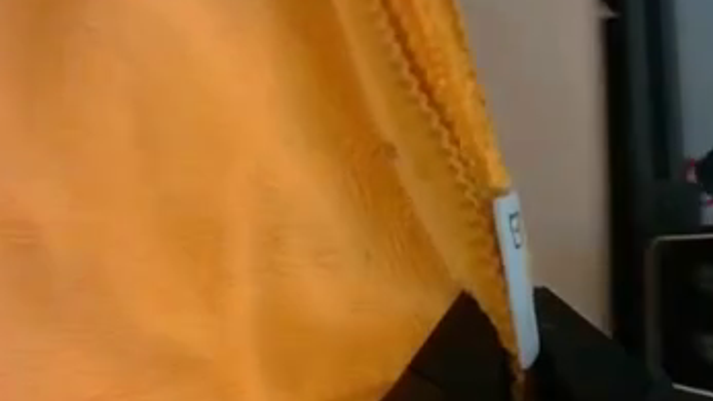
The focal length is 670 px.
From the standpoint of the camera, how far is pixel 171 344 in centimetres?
16.5

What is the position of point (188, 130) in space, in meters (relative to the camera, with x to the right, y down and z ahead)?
(-0.040, -0.017, 0.168)

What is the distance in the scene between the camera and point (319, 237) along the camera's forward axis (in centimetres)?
16.5

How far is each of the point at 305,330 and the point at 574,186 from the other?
0.091 metres

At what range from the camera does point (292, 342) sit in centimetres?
16.6

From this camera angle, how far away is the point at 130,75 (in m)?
0.167

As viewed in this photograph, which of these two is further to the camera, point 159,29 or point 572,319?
point 159,29

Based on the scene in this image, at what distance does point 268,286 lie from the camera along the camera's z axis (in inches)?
6.54

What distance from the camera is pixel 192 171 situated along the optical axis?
168mm

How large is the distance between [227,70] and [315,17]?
0.025m

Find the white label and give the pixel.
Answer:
(510, 241)

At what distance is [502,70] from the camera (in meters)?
0.194

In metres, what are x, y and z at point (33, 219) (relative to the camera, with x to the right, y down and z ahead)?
(-0.073, 0.004, 0.163)

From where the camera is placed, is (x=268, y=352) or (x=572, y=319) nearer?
(x=572, y=319)

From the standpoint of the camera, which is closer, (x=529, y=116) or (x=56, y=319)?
(x=56, y=319)

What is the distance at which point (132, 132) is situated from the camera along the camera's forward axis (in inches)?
6.59

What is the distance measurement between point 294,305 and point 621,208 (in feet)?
0.346
